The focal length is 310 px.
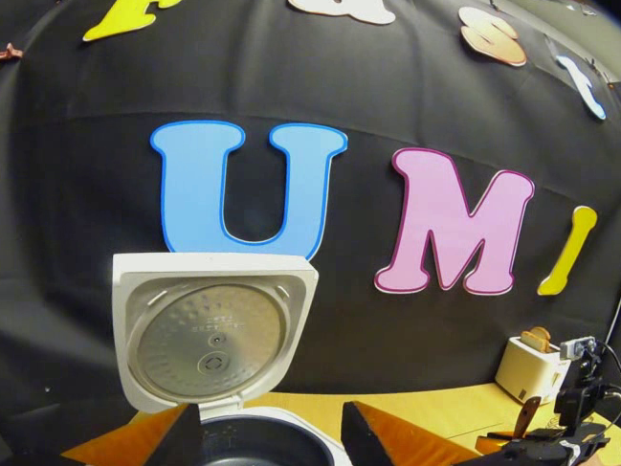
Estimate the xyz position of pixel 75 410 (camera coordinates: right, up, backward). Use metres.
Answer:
(-0.580, -0.489, -0.467)

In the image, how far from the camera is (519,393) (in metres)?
0.61

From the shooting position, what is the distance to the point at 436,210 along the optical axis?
56.4 cm

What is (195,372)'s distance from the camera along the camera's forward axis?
0.33 m

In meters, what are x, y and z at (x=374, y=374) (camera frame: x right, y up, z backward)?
(0.162, -0.374, -0.646)

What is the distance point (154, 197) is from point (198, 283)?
29.1cm

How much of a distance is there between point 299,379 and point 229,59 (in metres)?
0.78

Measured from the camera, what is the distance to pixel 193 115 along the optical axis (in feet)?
1.59

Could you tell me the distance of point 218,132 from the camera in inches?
19.47

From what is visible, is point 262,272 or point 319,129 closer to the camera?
point 262,272

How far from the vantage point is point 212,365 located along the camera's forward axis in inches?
13.50

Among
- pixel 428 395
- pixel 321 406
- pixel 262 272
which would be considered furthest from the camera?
pixel 428 395

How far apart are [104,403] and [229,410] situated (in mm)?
457

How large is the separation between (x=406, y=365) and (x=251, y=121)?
68.6 centimetres

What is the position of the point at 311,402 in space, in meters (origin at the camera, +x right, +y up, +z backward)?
(0.013, -0.457, -0.632)

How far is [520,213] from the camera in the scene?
0.58 meters

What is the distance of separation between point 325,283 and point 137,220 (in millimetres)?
378

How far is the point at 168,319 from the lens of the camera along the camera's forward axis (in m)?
0.28

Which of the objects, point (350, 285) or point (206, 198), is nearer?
point (206, 198)

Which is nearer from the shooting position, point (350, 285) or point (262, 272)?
point (262, 272)

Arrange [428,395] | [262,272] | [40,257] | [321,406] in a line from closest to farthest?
[262,272] < [40,257] < [321,406] < [428,395]

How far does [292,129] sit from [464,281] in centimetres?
49.6

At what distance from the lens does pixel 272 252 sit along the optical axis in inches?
21.27
